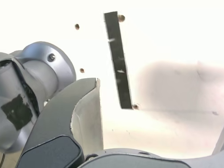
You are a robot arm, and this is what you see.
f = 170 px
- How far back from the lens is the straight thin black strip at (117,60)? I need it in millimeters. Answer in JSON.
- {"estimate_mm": 251}
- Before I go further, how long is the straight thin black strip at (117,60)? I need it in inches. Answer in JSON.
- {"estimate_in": 5.9}
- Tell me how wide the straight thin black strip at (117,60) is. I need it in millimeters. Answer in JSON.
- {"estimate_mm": 17}
